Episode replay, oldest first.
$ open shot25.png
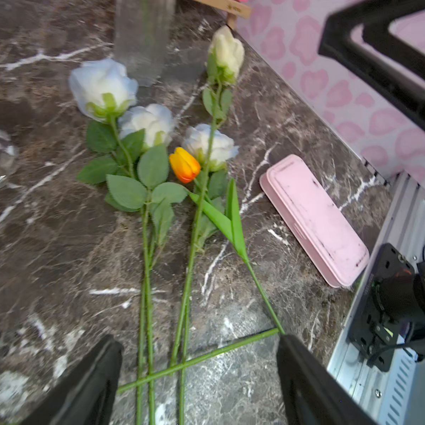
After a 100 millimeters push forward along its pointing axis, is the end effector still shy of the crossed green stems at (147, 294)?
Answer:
yep
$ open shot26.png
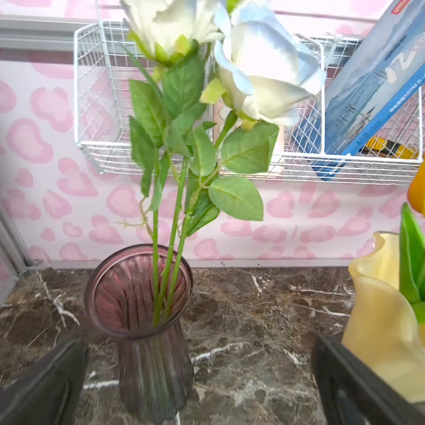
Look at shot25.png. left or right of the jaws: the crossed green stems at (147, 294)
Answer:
Left.
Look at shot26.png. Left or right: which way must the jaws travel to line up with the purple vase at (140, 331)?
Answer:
Going by the photo, left.
